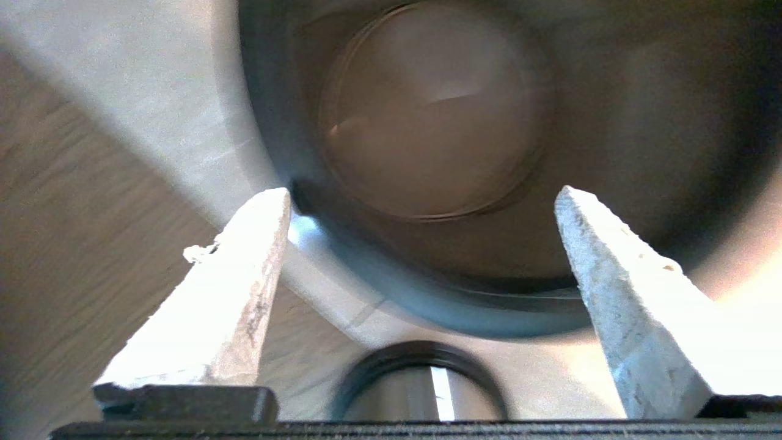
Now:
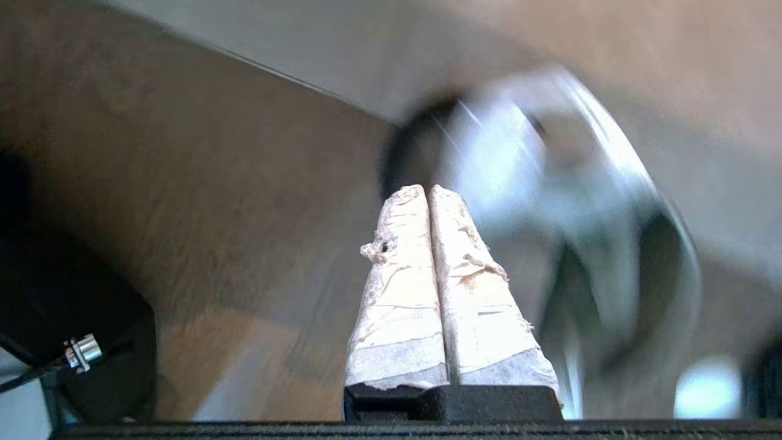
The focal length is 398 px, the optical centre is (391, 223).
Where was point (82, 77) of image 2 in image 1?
[60, 185]
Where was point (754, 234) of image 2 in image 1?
out of view
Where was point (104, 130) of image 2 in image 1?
[58, 242]
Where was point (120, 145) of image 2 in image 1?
[68, 263]
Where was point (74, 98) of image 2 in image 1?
[40, 201]
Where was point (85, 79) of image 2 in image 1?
[63, 188]
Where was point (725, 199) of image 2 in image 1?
out of view
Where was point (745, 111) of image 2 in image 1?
out of view
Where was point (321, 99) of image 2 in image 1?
[308, 296]
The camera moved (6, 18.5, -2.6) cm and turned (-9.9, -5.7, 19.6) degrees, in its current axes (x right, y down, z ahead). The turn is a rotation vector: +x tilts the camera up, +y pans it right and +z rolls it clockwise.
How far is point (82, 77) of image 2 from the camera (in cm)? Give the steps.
Same point in image 1: (60, 185)
Lens distortion: small
With the camera's turn undone = (60, 185) rotated by (9.9, 5.7, -19.6) degrees = (114, 222)
Shift in y = 222 - 77 = 145 px
Pixels from centre = 222 - 223 = -1 px
Depth = (focal length * move down - pixels from centre * move ahead) / shift = (398 * 18.5 - (-1) * (-2.6)) / 145 = (7363 - 2.6) / 145 = 7360.4 / 145 = 50.8 cm
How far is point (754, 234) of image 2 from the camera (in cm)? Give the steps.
Same point in image 1: out of view, so can't triangulate
Depth ~ 59.1 cm
